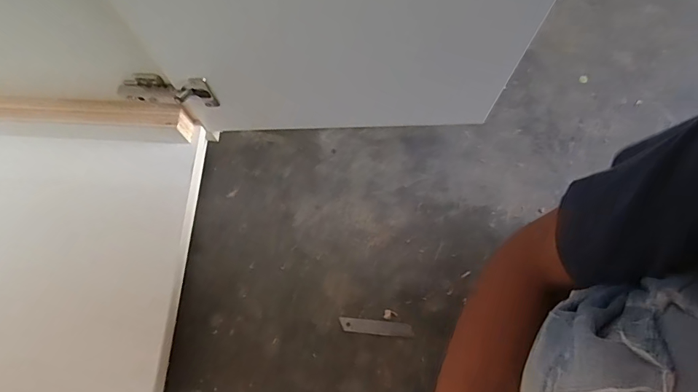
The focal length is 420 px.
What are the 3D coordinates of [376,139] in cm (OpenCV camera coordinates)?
(4.4, -9.0, 67.9)

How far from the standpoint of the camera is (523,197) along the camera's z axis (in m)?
0.64

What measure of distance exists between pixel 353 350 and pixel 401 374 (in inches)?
2.79

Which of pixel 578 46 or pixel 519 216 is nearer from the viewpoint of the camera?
pixel 519 216

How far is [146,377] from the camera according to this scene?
1.669ft

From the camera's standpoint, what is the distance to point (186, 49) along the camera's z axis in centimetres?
45.6

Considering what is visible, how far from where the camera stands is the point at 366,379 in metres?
0.57

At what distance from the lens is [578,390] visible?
21.0cm

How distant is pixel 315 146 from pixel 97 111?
0.999 feet

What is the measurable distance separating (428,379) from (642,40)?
0.65 meters

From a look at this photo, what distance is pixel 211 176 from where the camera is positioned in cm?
66.4

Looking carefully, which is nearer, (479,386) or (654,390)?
(654,390)

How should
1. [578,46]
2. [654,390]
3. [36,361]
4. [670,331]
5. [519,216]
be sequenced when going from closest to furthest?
[654,390] < [670,331] < [36,361] < [519,216] < [578,46]

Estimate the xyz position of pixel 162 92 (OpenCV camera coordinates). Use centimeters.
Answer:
(-22.4, -12.5, 51.1)

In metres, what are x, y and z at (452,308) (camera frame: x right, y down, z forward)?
(0.145, 0.158, 0.594)

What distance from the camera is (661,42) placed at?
2.291 feet

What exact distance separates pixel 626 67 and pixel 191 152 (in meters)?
0.69

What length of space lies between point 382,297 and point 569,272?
0.32 m

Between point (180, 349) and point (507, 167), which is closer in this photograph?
point (180, 349)

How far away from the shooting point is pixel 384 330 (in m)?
0.59

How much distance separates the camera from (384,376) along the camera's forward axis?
57.0 centimetres

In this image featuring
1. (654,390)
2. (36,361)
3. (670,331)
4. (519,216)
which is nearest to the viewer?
(654,390)

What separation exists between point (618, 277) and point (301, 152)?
47.6 centimetres
